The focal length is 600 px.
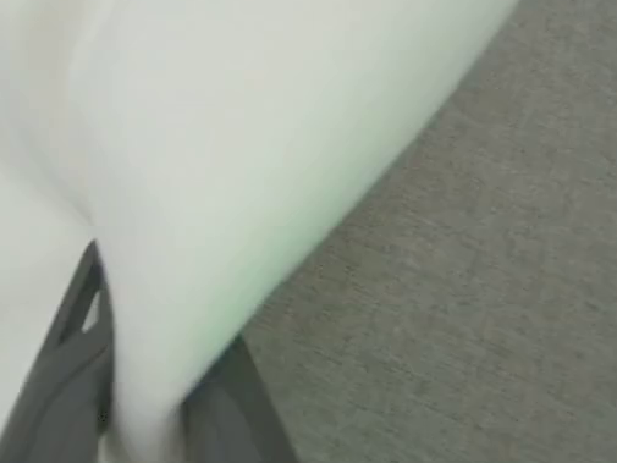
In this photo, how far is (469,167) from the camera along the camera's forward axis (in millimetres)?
179

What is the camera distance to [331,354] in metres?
0.158

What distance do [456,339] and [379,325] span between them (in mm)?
21

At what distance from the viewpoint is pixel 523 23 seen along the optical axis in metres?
0.194

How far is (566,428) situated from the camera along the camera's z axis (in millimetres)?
178

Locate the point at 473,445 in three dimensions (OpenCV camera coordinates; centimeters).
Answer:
(3.8, 5.2, 16.8)

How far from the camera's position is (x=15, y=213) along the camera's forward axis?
12.5 centimetres

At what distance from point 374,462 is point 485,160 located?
8.4cm

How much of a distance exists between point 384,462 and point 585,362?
0.201 ft

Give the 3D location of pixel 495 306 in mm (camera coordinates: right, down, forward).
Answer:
(46, 19, 175)

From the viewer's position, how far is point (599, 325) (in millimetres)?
186

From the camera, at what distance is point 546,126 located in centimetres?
19.1

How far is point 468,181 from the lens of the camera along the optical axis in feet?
0.584

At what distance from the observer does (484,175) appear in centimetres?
18.0

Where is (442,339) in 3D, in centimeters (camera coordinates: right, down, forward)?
(3.2, 2.7, 16.9)

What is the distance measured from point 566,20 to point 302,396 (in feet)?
0.453

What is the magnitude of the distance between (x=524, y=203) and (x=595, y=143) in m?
0.032
